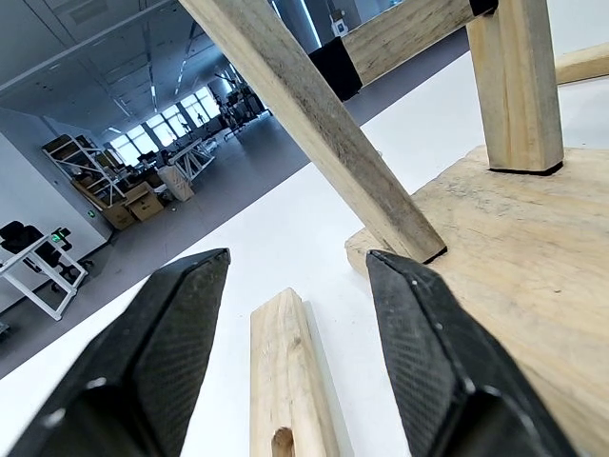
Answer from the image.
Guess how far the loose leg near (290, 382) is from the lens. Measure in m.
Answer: 0.150m
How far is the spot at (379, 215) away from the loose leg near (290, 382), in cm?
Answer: 9.7cm
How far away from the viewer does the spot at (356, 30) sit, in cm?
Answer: 13.3cm
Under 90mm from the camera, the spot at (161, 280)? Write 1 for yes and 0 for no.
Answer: 1
